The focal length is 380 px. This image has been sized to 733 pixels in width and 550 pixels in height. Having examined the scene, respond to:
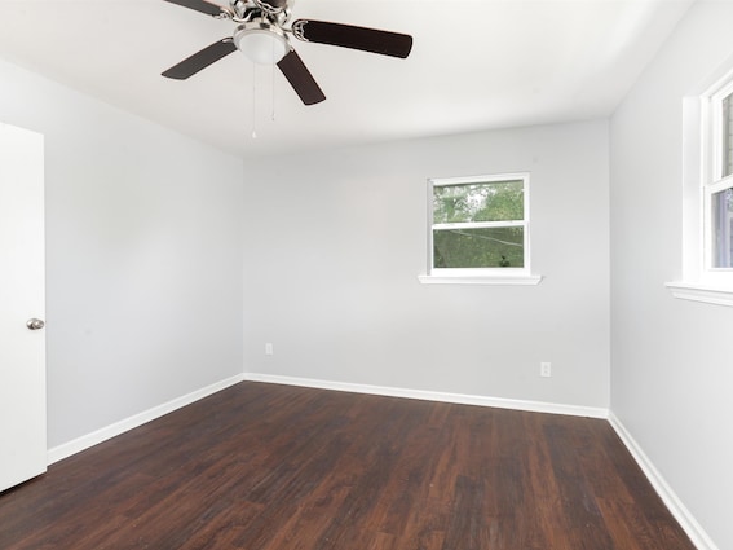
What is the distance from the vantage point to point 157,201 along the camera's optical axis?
3262 mm

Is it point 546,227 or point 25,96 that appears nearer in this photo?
point 25,96

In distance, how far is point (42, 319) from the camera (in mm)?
2333

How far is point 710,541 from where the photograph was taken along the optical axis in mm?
1594

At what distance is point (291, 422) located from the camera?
3.12 metres

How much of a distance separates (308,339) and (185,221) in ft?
5.54

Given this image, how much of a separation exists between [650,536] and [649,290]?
50.7 inches

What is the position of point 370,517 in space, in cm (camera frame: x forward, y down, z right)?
(193, 124, 2)

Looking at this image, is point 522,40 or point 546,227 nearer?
point 522,40

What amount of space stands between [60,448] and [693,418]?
368 centimetres

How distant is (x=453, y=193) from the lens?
364 cm

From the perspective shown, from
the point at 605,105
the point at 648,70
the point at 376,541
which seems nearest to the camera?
the point at 376,541

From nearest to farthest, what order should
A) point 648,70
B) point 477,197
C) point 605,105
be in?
point 648,70
point 605,105
point 477,197

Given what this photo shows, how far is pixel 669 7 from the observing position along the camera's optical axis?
1775 mm

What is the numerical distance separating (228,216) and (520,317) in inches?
123

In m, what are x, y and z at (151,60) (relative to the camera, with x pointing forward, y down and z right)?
(2.25, -1.28, -1.28)

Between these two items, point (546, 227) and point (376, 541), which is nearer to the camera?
point (376, 541)

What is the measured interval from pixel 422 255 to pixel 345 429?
1.69 metres

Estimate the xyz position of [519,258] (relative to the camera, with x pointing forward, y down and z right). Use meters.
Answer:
(3.42, -0.15, 1.38)

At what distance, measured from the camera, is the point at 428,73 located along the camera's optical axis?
93.9 inches

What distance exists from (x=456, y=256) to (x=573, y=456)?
6.06 ft

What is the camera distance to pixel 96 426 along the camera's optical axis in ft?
9.05

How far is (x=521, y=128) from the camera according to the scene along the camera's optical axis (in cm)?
333
